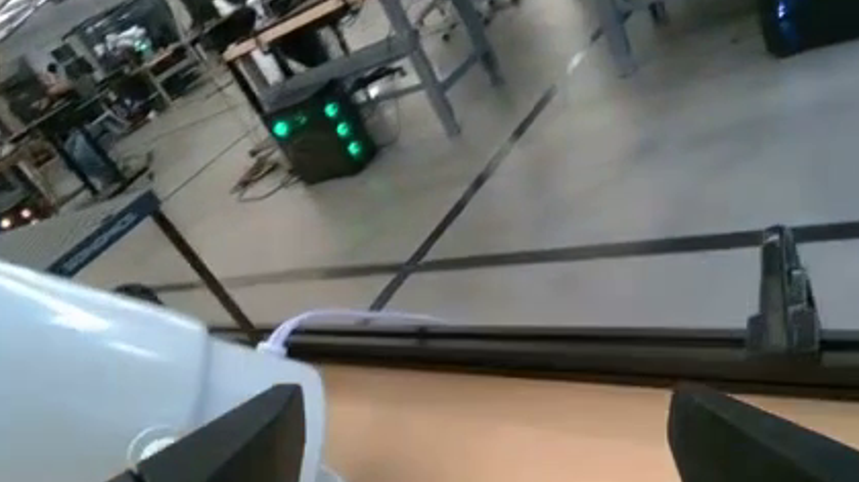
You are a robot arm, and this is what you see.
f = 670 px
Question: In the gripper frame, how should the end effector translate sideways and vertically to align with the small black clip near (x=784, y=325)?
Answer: 12.5 cm right, 4.4 cm down

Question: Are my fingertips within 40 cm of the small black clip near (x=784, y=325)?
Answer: yes

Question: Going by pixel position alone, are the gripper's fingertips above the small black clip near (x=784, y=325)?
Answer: no

